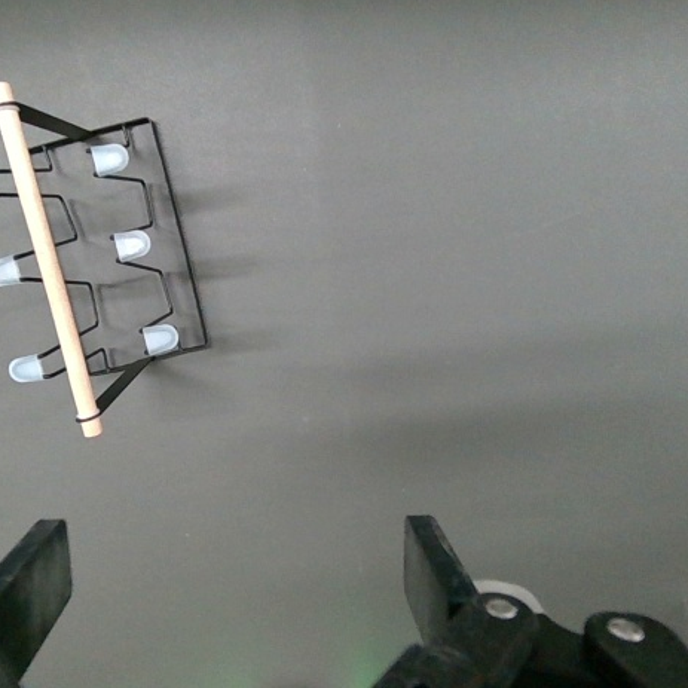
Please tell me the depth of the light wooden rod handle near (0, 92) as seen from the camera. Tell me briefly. It's about 37.3 centimeters away.
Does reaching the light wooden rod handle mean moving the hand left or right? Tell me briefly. Left, as far as I can tell.
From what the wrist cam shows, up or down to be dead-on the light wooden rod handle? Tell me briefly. Up, as the camera sees it.
